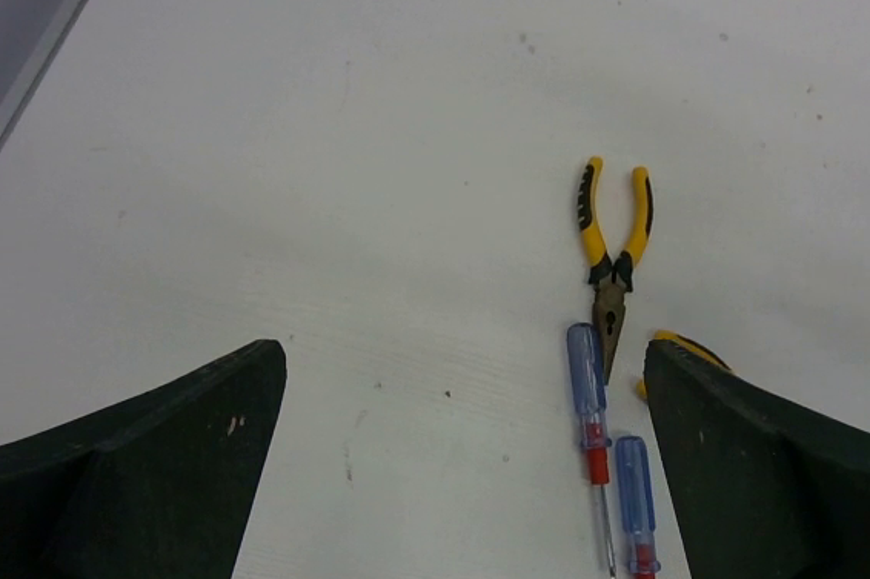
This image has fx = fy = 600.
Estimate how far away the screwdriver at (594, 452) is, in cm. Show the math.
Physical size ≈ 15.1 cm
Endpoints: (581, 322), (607, 565)
Size in the image = √((607 − 581)² + (565 − 322)²) = 244 px
Depth = focal length × physical size ÷ size in the image = 600 × 15.1 ÷ 244 = 37.1 cm
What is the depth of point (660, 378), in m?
0.14
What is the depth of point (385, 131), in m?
0.42
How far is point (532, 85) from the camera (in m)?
0.45
